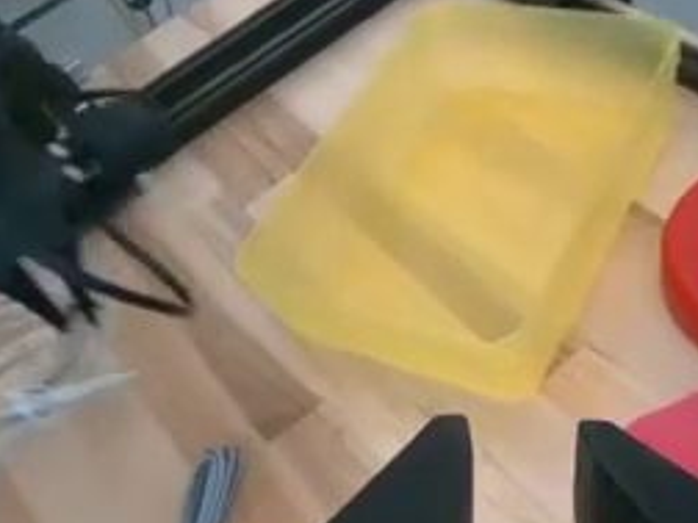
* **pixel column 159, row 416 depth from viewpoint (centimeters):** 56.6
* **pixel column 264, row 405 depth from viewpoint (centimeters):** 54.2
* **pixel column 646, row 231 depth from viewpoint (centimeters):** 52.7
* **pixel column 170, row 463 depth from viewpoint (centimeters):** 53.8
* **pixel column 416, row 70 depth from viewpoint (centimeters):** 64.7
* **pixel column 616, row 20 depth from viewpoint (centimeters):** 55.6
